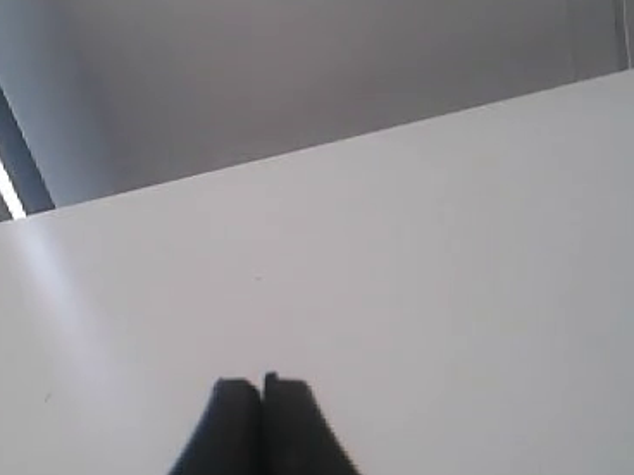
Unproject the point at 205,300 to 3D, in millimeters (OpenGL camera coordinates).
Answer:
(-74, -42, -560)

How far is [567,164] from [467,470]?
0.996 feet

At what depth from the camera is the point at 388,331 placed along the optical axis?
477mm

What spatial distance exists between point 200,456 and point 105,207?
0.701 meters

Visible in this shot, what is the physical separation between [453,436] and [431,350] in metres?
0.066

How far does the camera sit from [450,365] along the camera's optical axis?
43.9 cm

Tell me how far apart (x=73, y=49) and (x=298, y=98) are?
257mm

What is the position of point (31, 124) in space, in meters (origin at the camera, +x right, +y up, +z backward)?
(-0.328, 0.130, -0.952)

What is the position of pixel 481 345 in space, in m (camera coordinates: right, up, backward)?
(0.084, -0.055, -0.447)

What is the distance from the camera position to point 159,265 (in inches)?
24.60

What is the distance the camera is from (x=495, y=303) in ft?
1.562

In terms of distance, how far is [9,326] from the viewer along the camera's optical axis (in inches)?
23.58

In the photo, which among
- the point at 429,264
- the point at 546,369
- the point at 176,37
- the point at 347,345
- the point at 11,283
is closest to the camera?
the point at 546,369

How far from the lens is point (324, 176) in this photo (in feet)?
2.310

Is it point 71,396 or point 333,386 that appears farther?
point 71,396

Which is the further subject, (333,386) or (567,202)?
(567,202)

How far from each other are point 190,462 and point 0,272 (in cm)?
65.1

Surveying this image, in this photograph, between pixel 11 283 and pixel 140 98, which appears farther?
pixel 140 98

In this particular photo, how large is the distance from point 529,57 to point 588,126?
0.313 m

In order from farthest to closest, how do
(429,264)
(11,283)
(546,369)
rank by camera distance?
(11,283), (429,264), (546,369)

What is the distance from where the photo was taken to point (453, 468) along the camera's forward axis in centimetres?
37.6

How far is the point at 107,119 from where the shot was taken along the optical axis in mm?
957

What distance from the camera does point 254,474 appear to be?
9.0 centimetres
